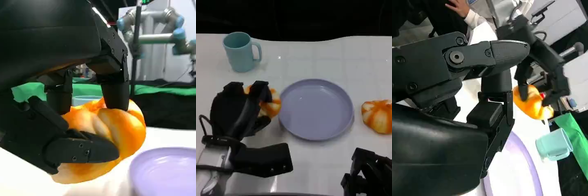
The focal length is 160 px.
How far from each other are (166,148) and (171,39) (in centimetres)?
96.9

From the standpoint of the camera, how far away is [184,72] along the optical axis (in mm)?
1790

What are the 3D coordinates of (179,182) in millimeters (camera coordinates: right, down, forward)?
(114, 120, 220)

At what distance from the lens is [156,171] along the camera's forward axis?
0.249 metres

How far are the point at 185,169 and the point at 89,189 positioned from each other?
6.22 inches

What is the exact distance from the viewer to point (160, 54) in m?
1.831

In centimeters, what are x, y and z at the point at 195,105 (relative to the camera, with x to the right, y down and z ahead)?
(45.4, 3.5, 72.6)

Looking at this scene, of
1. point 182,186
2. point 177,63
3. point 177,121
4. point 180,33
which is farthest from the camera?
point 177,63

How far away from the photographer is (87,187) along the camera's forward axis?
0.213 m

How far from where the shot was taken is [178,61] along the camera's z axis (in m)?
1.810

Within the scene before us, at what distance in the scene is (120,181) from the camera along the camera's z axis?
0.741 ft

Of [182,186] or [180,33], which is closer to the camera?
[182,186]

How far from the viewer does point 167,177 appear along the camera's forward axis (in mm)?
233

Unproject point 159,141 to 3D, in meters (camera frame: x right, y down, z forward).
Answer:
(0.152, 0.108, 0.392)

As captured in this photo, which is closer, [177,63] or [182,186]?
[182,186]

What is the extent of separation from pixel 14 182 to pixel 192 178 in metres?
0.255

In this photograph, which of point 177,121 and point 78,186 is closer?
point 78,186

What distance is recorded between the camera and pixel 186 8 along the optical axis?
5.134 ft

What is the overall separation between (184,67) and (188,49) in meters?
0.761

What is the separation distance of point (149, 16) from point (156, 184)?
60.66 inches

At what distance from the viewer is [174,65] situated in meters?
1.836

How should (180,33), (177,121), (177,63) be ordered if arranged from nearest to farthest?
(177,121) < (180,33) < (177,63)

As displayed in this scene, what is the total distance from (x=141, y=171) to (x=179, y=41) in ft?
3.489
